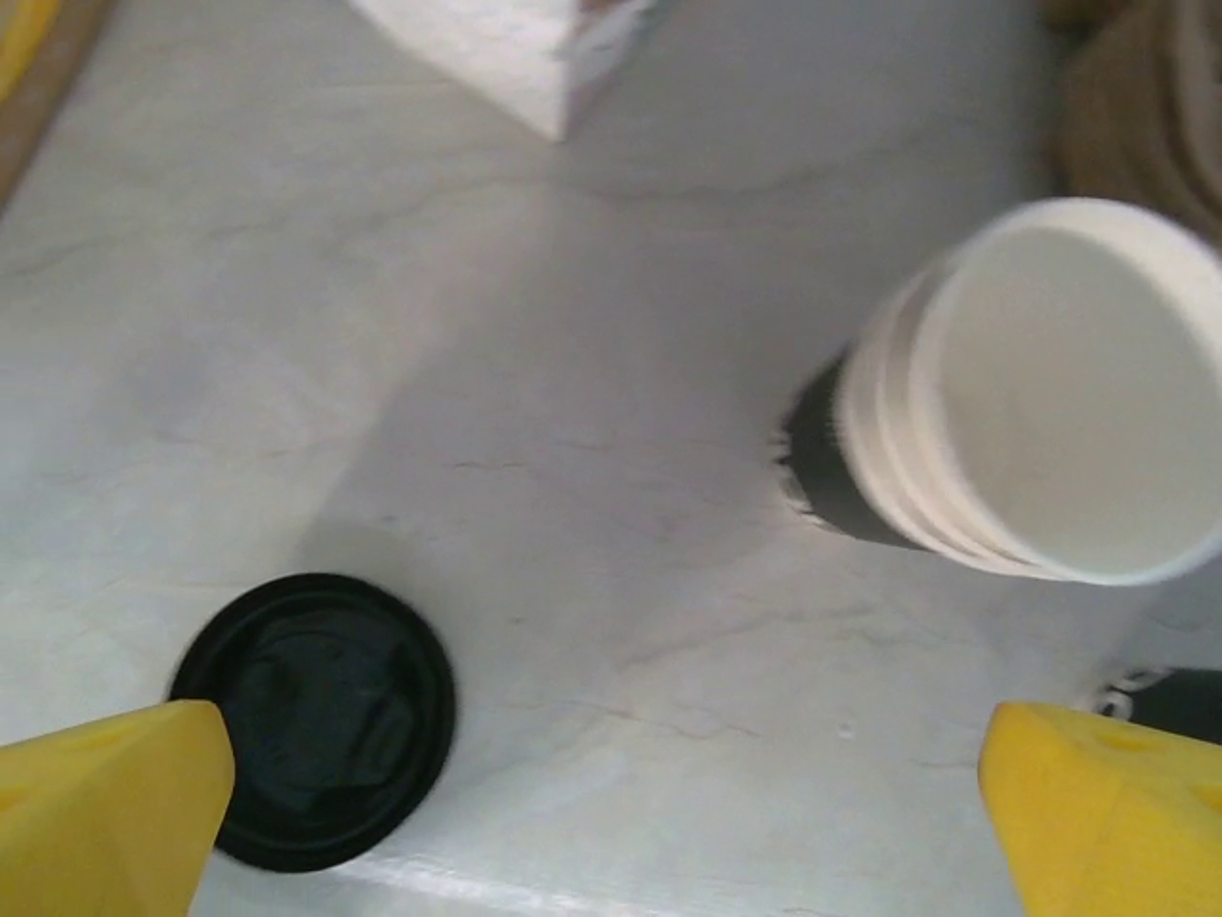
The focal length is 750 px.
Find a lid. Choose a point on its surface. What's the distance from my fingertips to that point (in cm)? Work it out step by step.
Where the fingertips would meet: pixel (606, 744), depth ≈ 9.3 cm
Lid: pixel (329, 679), depth ≈ 26.1 cm
Ahead = object depth - fingertip depth = 26.1 - 9.3 = 16.8 cm
Right of the fingertips ≈ -9.5 cm
Down from the fingertips ≈ 4.1 cm
Distance = √(ahead² + right² + down²) = √(16.8² + (-9.5)² + 4.1²) = 19.7 cm
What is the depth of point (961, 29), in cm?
34.1
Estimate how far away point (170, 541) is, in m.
0.275
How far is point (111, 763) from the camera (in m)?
0.073
